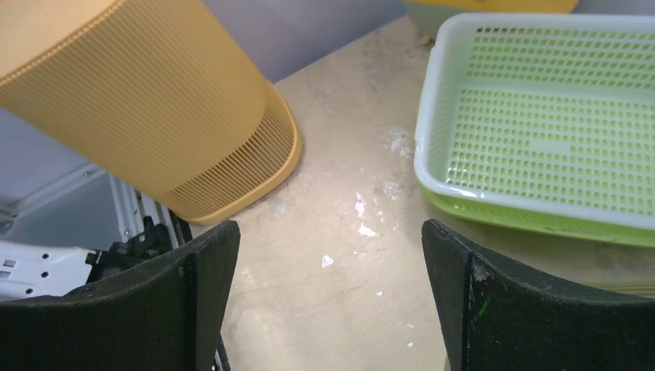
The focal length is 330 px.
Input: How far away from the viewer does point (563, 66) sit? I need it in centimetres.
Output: About 45.9 cm
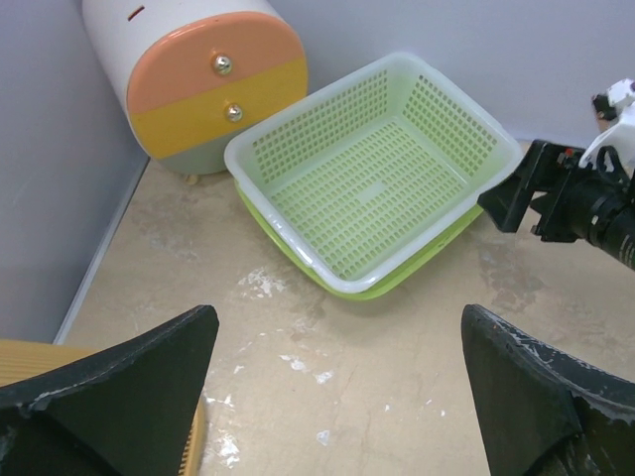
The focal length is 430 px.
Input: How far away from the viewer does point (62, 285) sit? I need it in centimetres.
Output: About 58.9 cm
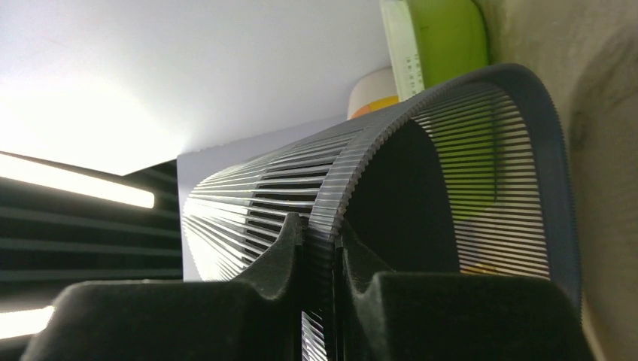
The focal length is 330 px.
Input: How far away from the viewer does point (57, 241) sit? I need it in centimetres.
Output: About 199.6 cm
